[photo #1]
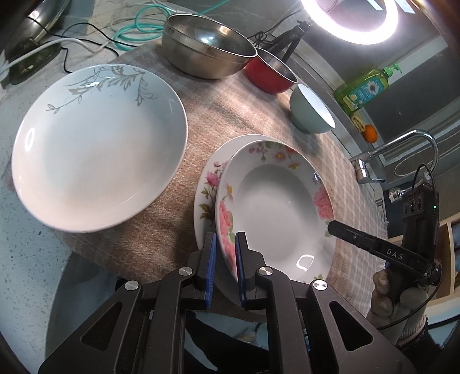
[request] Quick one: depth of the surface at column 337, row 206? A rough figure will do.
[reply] The surface at column 337, row 206 has a depth from the camera of 30 cm.
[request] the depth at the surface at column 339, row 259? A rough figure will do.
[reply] In this image, the depth of the surface at column 339, row 259 is roughly 26 cm.
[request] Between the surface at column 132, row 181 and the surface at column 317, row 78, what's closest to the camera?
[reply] Between the surface at column 132, row 181 and the surface at column 317, row 78, the lens is nearest to the surface at column 132, row 181.
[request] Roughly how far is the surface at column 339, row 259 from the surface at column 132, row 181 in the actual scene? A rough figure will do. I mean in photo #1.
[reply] The direct distance between the surface at column 339, row 259 and the surface at column 132, row 181 works out to 34 cm.
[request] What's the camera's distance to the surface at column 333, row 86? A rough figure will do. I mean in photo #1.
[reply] The z-distance from the camera to the surface at column 333, row 86 is 49 cm.
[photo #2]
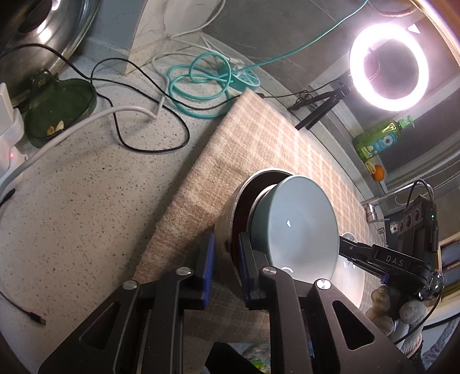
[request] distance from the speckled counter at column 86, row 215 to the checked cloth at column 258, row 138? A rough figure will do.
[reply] Going straight from the speckled counter at column 86, row 215 to the checked cloth at column 258, row 138 covers 28 cm.
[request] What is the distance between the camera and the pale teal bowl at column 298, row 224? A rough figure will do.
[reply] The distance between the lens and the pale teal bowl at column 298, row 224 is 15 cm.
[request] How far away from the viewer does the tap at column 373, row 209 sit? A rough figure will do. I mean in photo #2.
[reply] The tap at column 373, row 209 lies at roughly 47 cm from the camera.
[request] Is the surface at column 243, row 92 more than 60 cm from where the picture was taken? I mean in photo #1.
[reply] nope
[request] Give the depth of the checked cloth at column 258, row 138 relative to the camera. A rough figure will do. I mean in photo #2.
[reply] The checked cloth at column 258, row 138 is at a depth of 29 cm.
